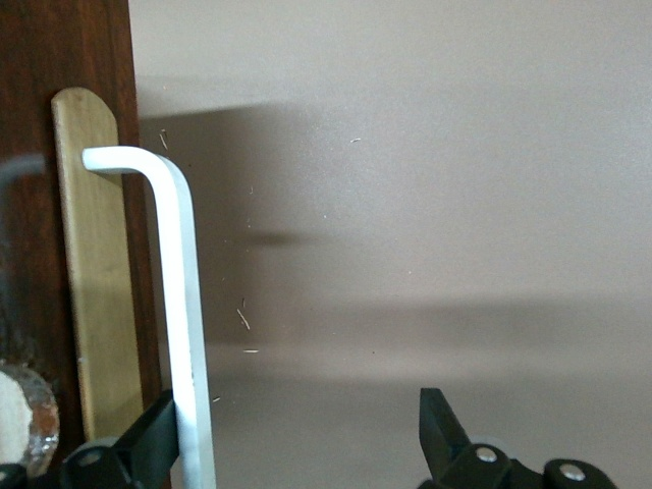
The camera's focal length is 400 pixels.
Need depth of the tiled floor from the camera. No tiled floor visible
In three-dimensional space, how far apart are pixel 54,127 and pixel 436,355? Approx. 244 millimeters
Where in the image do you see the handle, and how far from the camera (in mm)? 183,305, 131 millimeters
